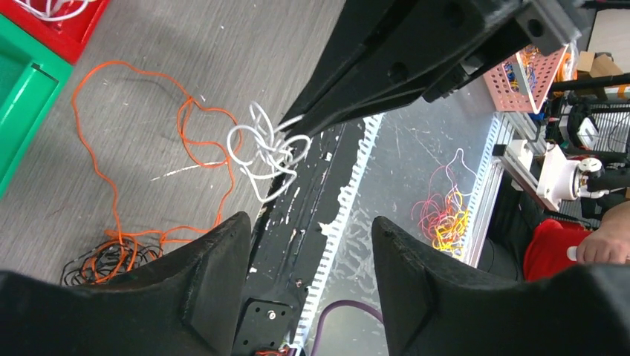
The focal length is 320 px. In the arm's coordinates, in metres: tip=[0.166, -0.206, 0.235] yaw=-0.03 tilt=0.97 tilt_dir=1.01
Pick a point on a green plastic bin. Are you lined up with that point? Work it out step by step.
Green plastic bin: at (36, 72)
Where the gripper would land if it went straight down: (181, 182)
Offset right in the image ≈ -0.106 m
Offset up in the image ≈ 0.086 m
Image right, in the arm's axes = (cos(yaw), sin(yaw)) = (cos(-0.03), sin(-0.03)) = (1.000, -0.030)
Image up, in the arm's axes = (-sin(yaw), cos(yaw)) = (0.030, 1.000)
Move = offset right × image right + offset up × image up = -0.106 × (1.000, -0.030) + 0.086 × (0.030, 1.000) = (-0.103, 0.089) m
Goal = tip + move = (0.166, -0.206) + (-0.103, 0.089) = (0.063, -0.117) m
Length of the move = √((-0.103)² + 0.089²) = 0.136 m
Lined up (within 0.02 m)? 0.136 ≥ 0.02, so no
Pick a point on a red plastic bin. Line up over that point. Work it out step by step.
Red plastic bin: at (64, 35)
Where the gripper would land if it went straight down: (181, 182)
Offset right in the image ≈ -0.089 m
Offset up in the image ≈ 0.112 m
Image right, in the arm's axes = (cos(yaw), sin(yaw)) = (cos(-0.03), sin(-0.03)) = (1.000, -0.030)
Image up, in the arm's axes = (-sin(yaw), cos(yaw)) = (0.030, 1.000)
Move = offset right × image right + offset up × image up = -0.089 × (1.000, -0.030) + 0.112 × (0.030, 1.000) = (-0.086, 0.115) m
Goal = tip + move = (0.166, -0.206) + (-0.086, 0.115) = (0.080, -0.091) m
Length of the move = √((-0.086)² + 0.115²) = 0.144 m
Lined up before moving (within 0.02 m)? 0.144 ≥ 0.02, so no
